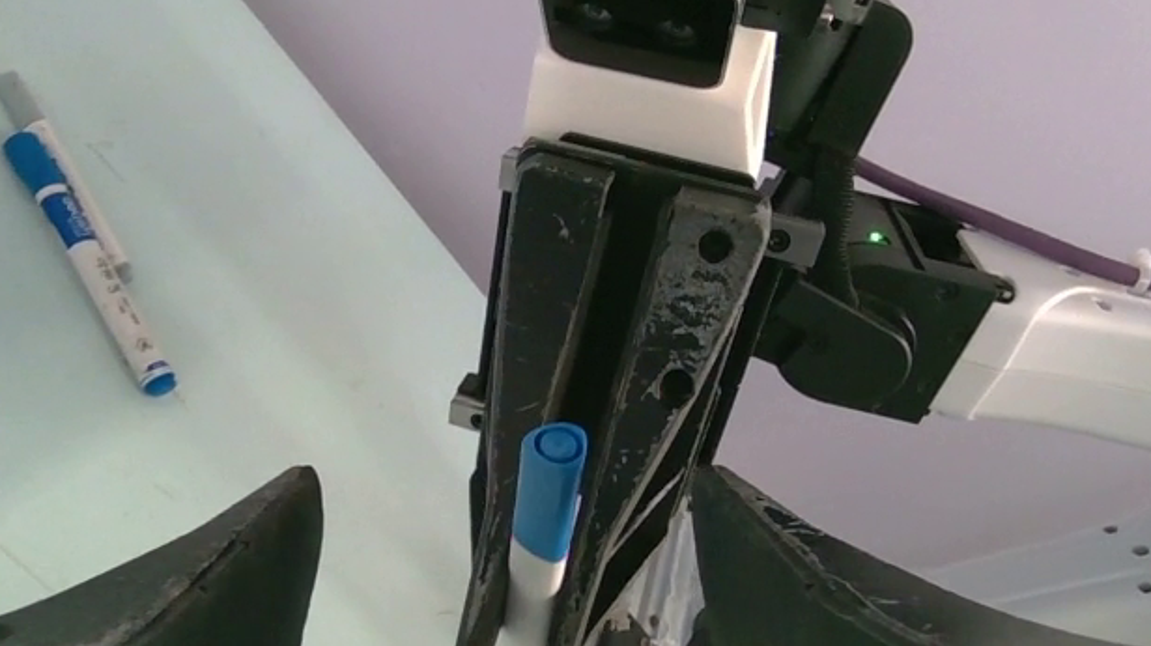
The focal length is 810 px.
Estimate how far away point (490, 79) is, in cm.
64.5
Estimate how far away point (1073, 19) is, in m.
0.529
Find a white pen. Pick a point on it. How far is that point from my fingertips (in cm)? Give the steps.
Where the fingertips would meet: at (506, 482), depth ≈ 14.9 cm
White pen: at (15, 96), depth ≈ 40.2 cm
Ahead = object depth − fingertip depth = 40.2 − 14.9 = 25.3 cm
Right of the fingertips ≈ -25.2 cm
Down from the fingertips ≈ -16.4 cm
Total distance = √(ahead² + right² + down²) = √(25.3² + (-25.2)² + (-16.4)²) = 39.3 cm
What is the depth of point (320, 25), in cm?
66.0
